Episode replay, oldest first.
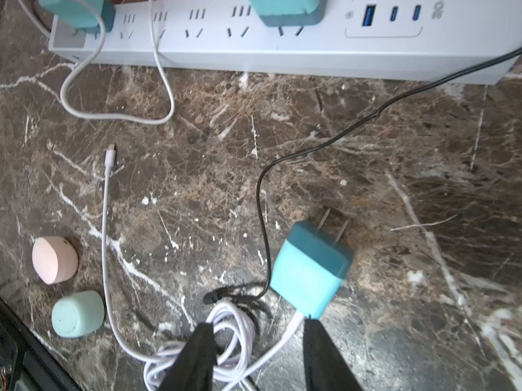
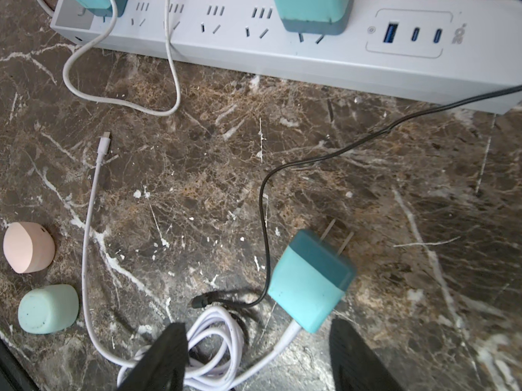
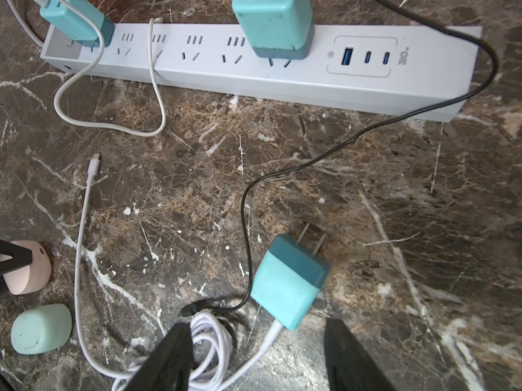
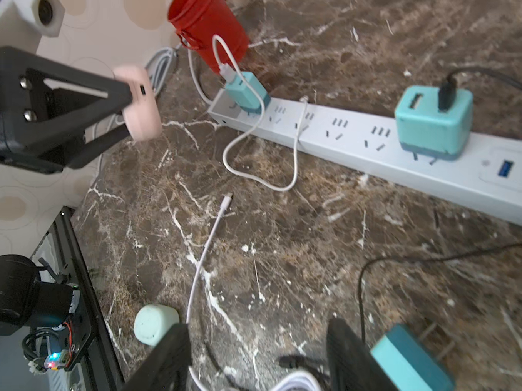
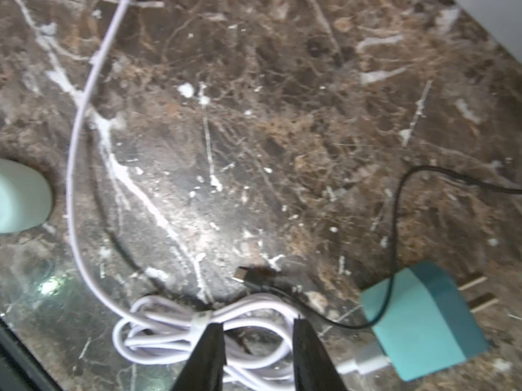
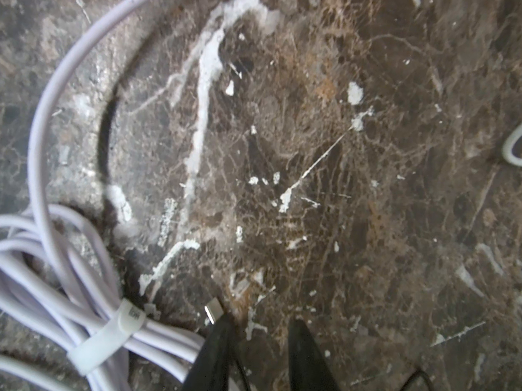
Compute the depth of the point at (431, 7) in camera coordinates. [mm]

121 millimetres

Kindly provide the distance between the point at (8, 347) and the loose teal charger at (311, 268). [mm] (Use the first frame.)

445 millimetres

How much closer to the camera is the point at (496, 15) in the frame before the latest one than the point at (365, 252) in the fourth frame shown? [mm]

111 millimetres

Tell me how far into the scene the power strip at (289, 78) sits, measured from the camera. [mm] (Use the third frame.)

182 millimetres

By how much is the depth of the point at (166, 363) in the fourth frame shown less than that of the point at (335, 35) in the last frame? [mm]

41 millimetres

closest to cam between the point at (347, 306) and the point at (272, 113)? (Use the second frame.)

the point at (347, 306)

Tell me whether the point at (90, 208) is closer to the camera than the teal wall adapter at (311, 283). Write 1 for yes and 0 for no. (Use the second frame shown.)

0

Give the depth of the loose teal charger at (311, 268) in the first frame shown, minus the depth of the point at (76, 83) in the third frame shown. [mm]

-162 millimetres

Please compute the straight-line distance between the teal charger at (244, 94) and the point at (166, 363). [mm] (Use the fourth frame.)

277 millimetres

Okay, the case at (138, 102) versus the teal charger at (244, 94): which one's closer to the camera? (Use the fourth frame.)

the case

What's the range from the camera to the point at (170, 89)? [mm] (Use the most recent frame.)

107 millimetres

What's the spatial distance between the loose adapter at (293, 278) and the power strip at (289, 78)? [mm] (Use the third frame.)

129 millimetres

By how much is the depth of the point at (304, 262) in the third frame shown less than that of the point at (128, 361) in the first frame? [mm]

97 millimetres

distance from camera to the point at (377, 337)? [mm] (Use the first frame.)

167 millimetres

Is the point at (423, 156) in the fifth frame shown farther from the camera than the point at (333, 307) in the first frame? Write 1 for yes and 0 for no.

0

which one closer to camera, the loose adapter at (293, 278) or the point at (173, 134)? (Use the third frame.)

the loose adapter at (293, 278)

